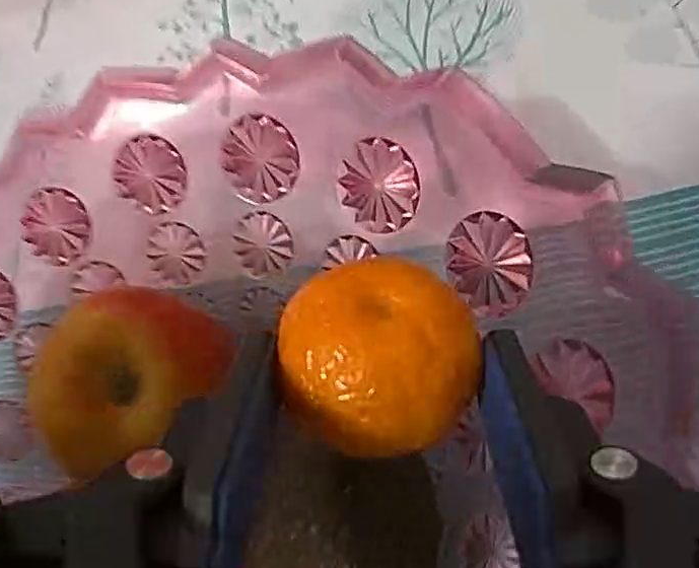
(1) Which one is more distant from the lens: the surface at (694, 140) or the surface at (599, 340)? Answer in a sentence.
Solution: Of the surface at (694, 140) and the surface at (599, 340), the one sitting further away is the surface at (694, 140).
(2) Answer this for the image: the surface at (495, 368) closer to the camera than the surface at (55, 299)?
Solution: Yes.
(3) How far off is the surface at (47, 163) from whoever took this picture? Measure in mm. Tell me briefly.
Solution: The surface at (47, 163) sits 204 mm from the camera.
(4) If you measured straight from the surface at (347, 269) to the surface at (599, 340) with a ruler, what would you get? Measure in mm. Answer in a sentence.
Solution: Measured in 3D, the distance from the surface at (347, 269) to the surface at (599, 340) is 66 mm.
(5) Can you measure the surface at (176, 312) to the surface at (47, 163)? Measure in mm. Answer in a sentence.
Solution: The estimated distance from the surface at (47, 163) to the surface at (176, 312) is 82 mm.
